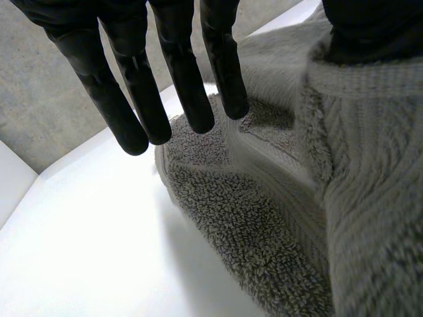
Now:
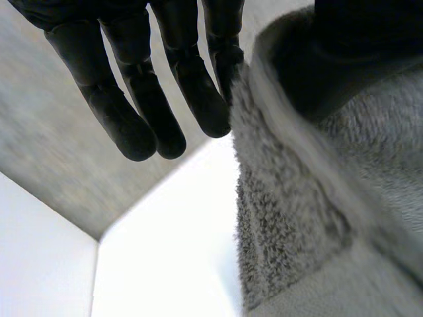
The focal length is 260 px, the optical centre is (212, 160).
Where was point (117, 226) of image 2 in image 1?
[61, 160]
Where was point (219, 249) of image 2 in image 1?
[141, 167]
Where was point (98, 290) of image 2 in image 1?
[19, 209]
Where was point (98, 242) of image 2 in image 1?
[38, 175]
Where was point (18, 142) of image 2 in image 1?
out of view
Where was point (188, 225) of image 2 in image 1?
[121, 151]
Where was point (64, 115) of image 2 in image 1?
[11, 27]
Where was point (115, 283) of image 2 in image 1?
[37, 203]
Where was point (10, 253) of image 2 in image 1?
out of view
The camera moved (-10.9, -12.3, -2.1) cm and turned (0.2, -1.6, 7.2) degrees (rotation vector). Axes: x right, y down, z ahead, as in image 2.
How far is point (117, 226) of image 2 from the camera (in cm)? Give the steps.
Same point in image 1: (61, 160)
Lens distortion: small
With the camera's turn undone = (61, 160) rotated by (-0.2, 1.6, -7.2) degrees = (72, 179)
Shift in y = 179 - 226 = -47 px
Pixels from centre = 179 - 160 = 19 px
Depth = (focal length × move down - pixels from centre × move ahead) / shift = (260 × (-12.3) - 19 × (-2.1)) / (-47) = (-3198 - (-39.9)) / (-47) = -3158.1 / (-47) = 67.2 cm
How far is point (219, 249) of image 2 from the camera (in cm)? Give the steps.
Same point in image 1: (141, 167)
Lens distortion: small
With the camera's turn undone = (141, 167) rotated by (-0.2, 1.6, -7.2) degrees = (150, 176)
Shift in y = 176 - 249 = -73 px
Pixels from centre = 176 - 160 = 16 px
Depth = (focal length × move down - pixels from centre × move ahead) / shift = (260 × (-12.3) - 16 × (-2.1)) / (-73) = (-3198 - (-33.6)) / (-73) = -3164.4 / (-73) = 43.3 cm
